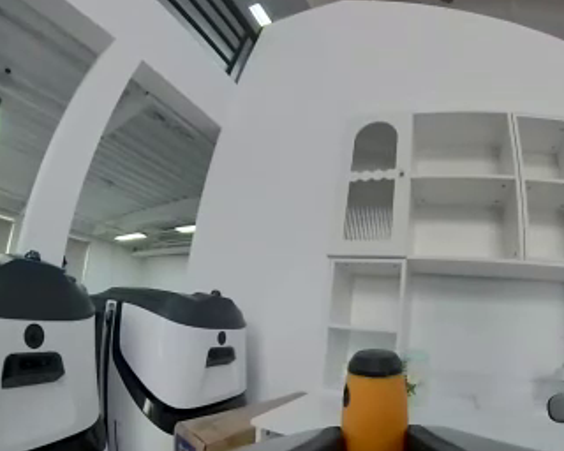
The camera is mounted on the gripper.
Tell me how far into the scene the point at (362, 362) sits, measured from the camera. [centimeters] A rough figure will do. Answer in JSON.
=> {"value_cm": 9}
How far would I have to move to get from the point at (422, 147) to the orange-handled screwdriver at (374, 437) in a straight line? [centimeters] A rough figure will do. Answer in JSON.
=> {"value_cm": 134}
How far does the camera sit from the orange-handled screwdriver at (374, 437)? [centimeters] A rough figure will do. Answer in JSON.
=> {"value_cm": 8}
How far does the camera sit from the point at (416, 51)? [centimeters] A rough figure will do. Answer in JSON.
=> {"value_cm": 145}
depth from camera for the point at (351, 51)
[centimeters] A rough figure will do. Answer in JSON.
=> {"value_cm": 174}
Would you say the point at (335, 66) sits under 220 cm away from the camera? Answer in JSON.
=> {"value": true}
